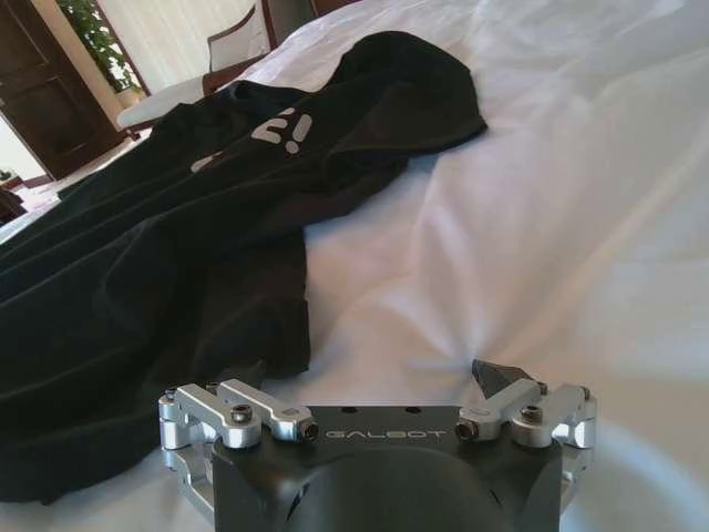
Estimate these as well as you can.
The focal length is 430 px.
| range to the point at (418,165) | 348 mm |
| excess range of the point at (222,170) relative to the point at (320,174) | 55 mm |
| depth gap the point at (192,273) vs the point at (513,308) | 107 mm |
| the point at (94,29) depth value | 4652 mm |
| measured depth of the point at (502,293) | 218 mm |
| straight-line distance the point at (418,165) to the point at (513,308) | 175 mm |
